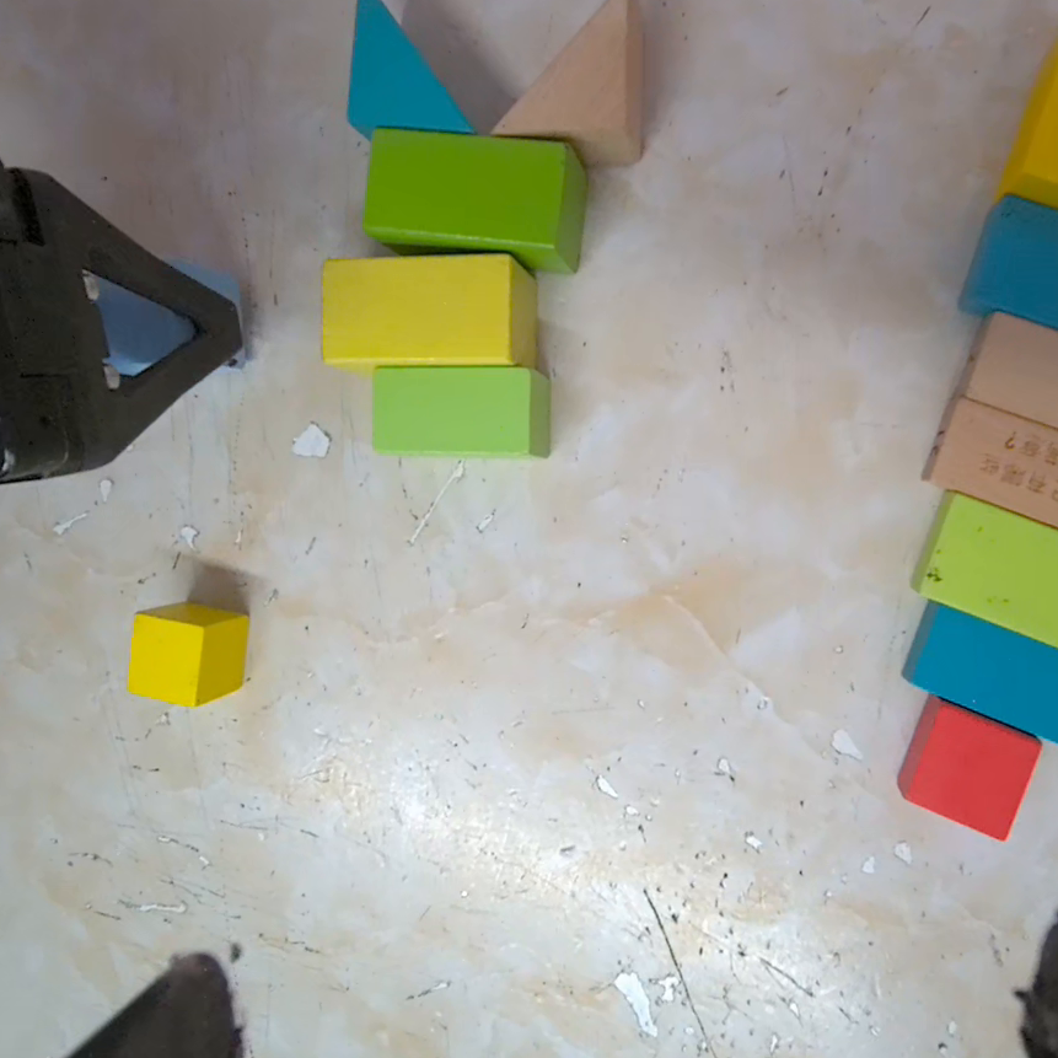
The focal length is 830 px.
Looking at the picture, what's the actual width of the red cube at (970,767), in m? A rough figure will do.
About 0.03 m, judging by the image.

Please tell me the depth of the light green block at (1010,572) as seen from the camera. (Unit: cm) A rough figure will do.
Maybe 24 cm.

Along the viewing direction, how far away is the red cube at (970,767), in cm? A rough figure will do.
24 cm, roughly.

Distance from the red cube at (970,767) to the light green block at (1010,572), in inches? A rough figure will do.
About 2 in apart.

